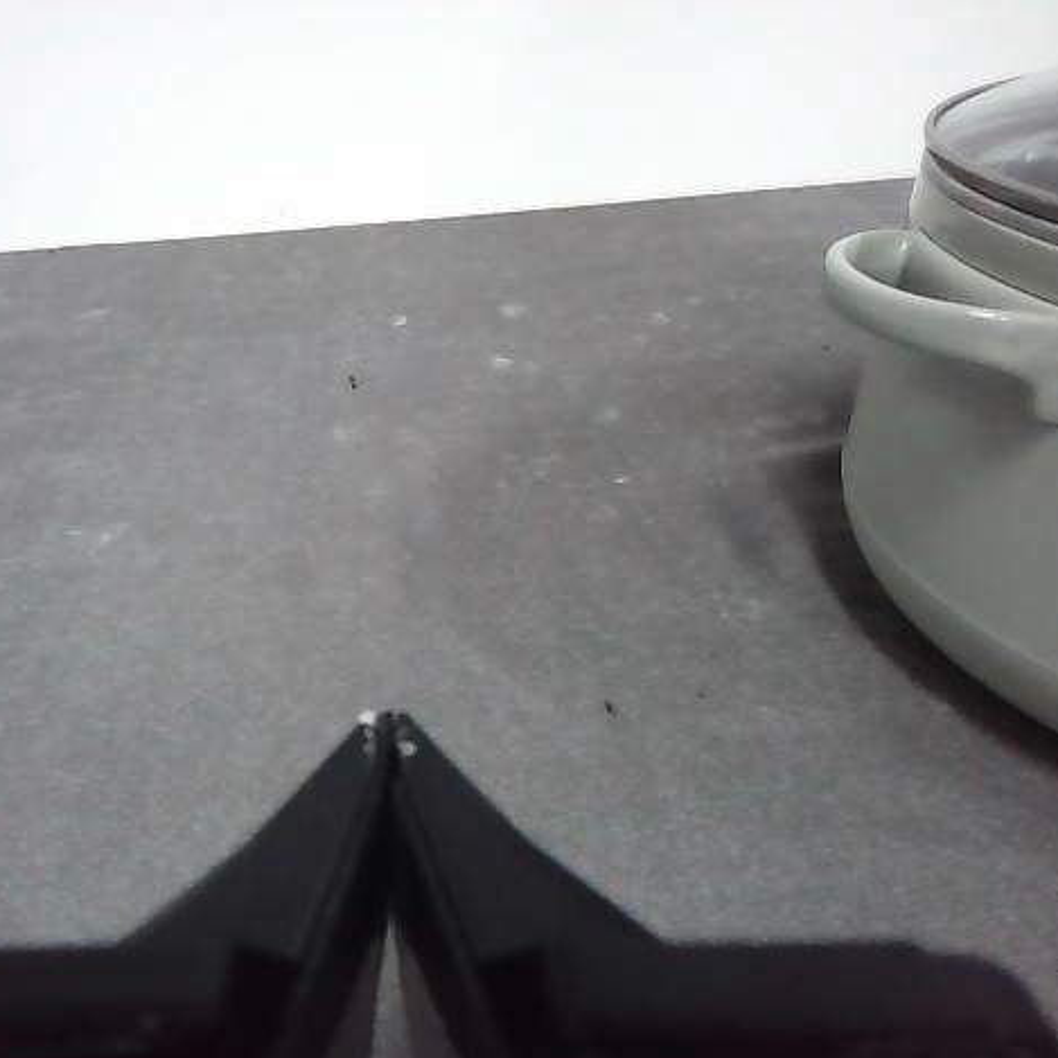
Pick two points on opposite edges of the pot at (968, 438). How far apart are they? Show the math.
Real span ≈ 16.5 cm
Edge pixels: (958, 98), (958, 659)
Span in the image = 659 − 98 = 561 px
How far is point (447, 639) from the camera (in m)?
0.34
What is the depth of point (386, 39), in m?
0.68
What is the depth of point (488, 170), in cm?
73.1
